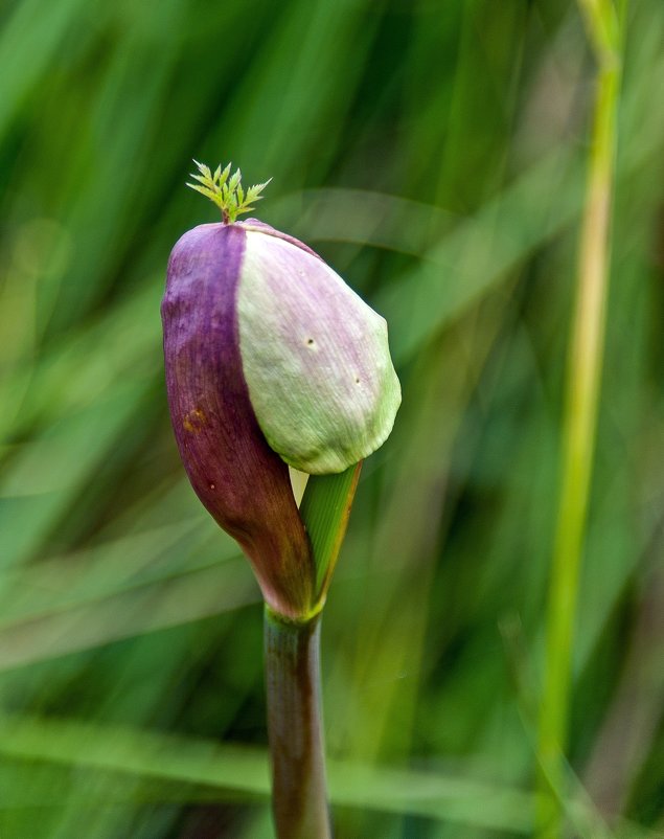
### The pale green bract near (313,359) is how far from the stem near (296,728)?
5 cm

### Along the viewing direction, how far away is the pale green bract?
17 cm

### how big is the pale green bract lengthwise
3 cm

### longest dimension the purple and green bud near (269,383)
5 cm

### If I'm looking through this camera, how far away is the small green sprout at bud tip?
17 cm

